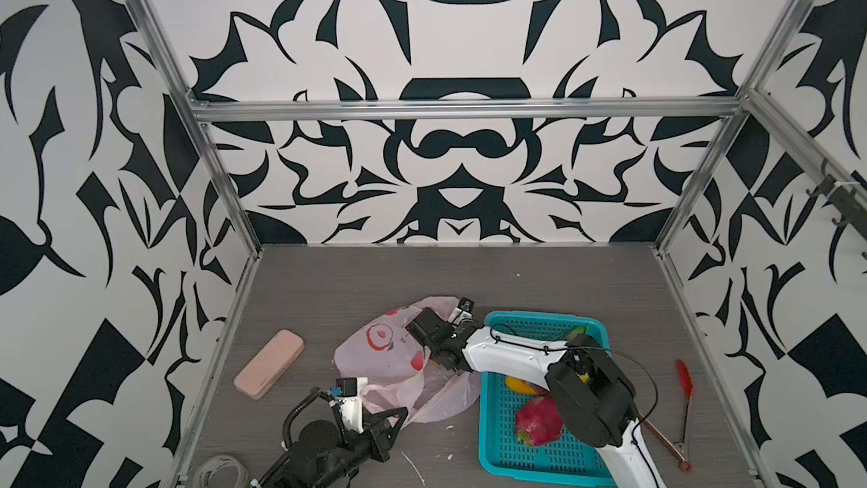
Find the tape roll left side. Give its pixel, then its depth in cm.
(209, 464), 81.4 cm
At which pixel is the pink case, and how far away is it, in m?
(284, 348), 0.991 m
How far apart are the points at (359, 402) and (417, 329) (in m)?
0.168
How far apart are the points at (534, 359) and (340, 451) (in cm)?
30.5
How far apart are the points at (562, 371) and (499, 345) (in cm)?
13.2
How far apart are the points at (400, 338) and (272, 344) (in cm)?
31.8
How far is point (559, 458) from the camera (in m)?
0.861
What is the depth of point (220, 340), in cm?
110.5
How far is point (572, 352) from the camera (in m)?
0.602
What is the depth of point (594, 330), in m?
0.943
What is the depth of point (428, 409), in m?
0.834
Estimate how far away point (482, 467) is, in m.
0.755
